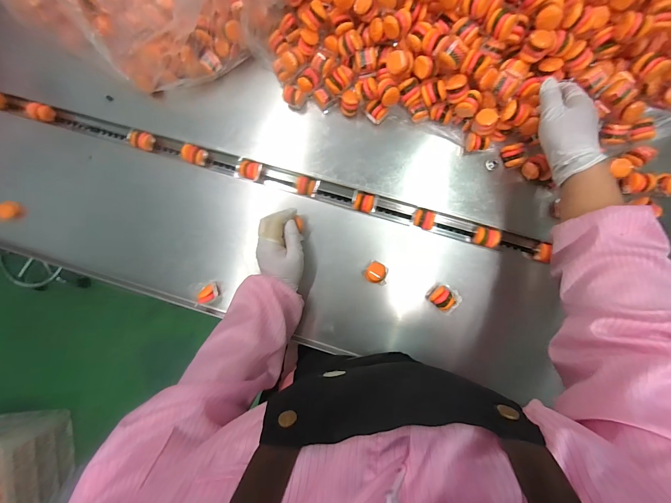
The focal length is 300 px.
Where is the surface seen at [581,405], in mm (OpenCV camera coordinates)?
(224, 140, 274)

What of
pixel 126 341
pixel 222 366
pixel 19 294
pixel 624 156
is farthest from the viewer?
pixel 126 341

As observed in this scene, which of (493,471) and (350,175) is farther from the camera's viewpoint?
(350,175)

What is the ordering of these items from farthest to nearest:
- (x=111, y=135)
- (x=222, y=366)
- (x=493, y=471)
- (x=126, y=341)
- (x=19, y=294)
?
1. (x=126, y=341)
2. (x=19, y=294)
3. (x=111, y=135)
4. (x=222, y=366)
5. (x=493, y=471)

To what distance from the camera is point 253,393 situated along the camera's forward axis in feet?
1.274

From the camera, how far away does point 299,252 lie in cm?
45.0

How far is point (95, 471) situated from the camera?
28.2 centimetres

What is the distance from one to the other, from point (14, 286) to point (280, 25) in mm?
1470

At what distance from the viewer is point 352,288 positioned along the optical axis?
0.508 m

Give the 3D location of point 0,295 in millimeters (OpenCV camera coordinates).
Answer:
(-1325, 175, 1192)

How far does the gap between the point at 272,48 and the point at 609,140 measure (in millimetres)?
545

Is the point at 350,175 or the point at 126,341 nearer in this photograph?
the point at 350,175

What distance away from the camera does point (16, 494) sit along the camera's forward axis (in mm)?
1084

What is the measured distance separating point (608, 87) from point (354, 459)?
0.561m

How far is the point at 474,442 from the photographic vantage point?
22.4 cm

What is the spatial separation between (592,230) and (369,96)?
13.26 inches

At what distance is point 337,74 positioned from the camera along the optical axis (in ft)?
1.490

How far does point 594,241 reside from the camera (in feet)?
1.033

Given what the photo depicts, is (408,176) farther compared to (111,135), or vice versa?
(111,135)

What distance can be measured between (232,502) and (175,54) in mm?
567

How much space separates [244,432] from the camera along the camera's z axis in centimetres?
24.7

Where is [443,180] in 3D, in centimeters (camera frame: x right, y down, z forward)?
(18.0, -11.7, 50.1)

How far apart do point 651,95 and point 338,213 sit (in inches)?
18.88
